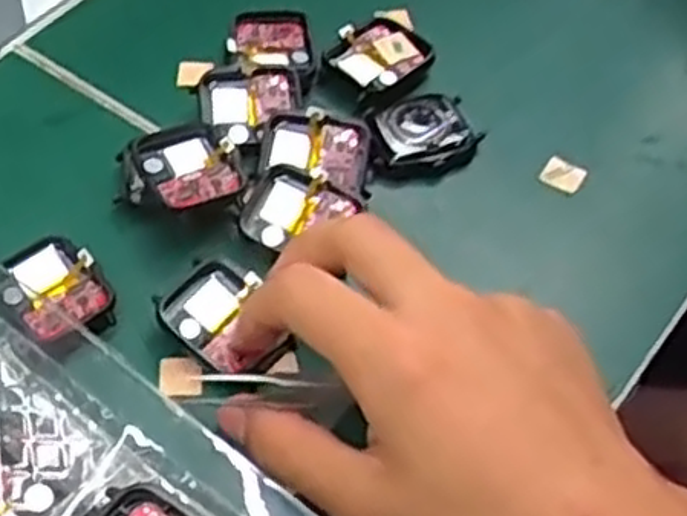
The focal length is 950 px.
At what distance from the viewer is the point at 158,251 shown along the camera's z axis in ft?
1.177

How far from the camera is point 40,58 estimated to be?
0.426 m

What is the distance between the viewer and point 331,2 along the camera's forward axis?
49.1cm

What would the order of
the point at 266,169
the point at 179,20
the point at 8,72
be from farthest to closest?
the point at 179,20 → the point at 8,72 → the point at 266,169

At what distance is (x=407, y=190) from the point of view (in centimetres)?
40.0

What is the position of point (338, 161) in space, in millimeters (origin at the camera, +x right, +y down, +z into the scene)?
(-4, -38, 395)

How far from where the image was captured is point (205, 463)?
1.060 feet

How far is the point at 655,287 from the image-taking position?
1.241ft

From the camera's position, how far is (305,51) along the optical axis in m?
0.432

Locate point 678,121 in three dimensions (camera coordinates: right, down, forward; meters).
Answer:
(0.142, -0.058, 0.453)

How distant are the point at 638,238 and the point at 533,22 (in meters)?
0.133

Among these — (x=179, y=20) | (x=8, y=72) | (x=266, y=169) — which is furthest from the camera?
(x=179, y=20)

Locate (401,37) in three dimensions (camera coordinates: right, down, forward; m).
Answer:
(0.023, -0.097, 0.441)

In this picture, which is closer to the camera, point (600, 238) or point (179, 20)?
point (600, 238)

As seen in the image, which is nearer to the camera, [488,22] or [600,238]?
[600,238]

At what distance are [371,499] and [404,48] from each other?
8.83 inches

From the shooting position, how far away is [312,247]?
32.9 cm

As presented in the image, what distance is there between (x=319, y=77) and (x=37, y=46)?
132 millimetres

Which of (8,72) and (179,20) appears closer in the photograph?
(8,72)

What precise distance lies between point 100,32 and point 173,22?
0.123 feet

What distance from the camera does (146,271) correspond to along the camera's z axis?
356 mm

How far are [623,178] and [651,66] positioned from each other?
0.079 m

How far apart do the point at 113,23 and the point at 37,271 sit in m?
0.160
